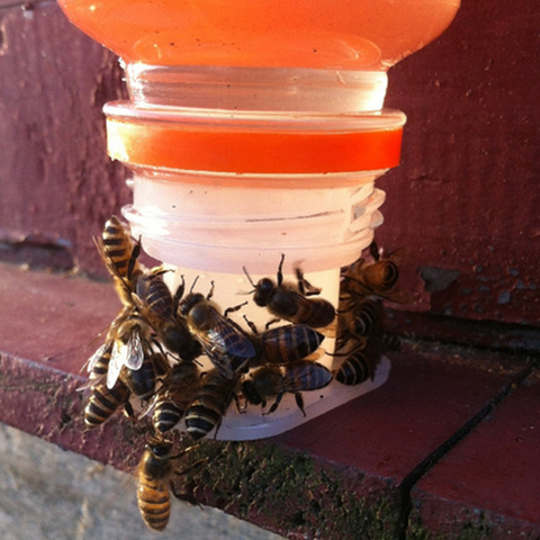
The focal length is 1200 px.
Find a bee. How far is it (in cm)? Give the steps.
Location: (217, 334)
Opposite edges: (188, 295), (244, 369)
Apparent size = √((244 − 188)² + (369 − 295)²) = 93 px
Physical size ≈ 1.2 cm
Distance from the camera = focal length × physical size / apparent size = 1200 × 1.2 / 93 = 15.5 cm
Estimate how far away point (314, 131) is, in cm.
15.5
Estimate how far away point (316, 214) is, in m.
0.163
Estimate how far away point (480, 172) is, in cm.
19.2
